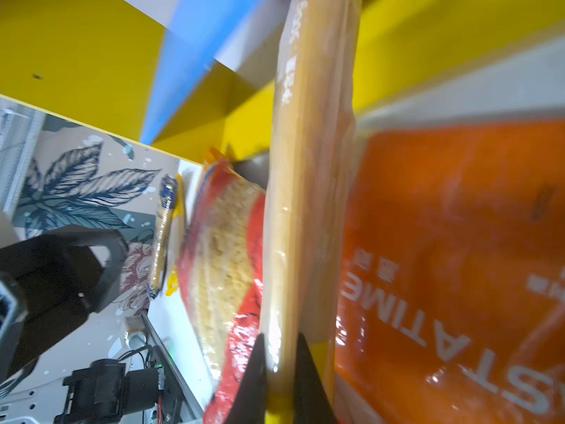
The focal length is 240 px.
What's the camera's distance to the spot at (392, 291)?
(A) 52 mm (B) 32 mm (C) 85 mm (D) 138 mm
(D) 138 mm

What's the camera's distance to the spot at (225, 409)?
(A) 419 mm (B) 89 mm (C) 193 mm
(C) 193 mm

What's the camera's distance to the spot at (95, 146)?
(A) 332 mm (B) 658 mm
(B) 658 mm

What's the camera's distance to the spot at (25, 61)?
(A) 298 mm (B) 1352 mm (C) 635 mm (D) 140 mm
(A) 298 mm

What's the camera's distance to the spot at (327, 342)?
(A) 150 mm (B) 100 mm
(B) 100 mm

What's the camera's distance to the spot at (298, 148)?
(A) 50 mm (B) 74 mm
(B) 74 mm

